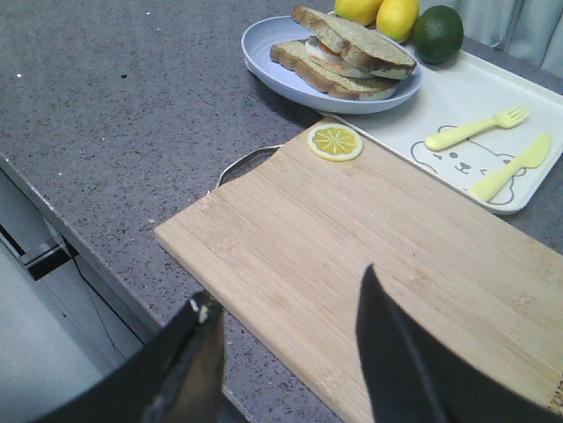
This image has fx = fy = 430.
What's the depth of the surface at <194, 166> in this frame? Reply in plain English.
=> The depth is 44.0 centimetres.
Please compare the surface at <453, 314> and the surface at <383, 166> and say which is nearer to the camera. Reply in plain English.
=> Should be the surface at <453, 314>.
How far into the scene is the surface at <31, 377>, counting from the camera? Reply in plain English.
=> The camera is 101.8 centimetres from the surface at <31, 377>.
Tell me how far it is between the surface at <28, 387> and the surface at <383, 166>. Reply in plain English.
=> Approximately 99.8 centimetres.
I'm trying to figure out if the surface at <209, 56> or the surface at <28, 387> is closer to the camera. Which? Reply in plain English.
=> The surface at <209, 56>.
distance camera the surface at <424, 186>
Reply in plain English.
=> Looks like 42.5 centimetres.
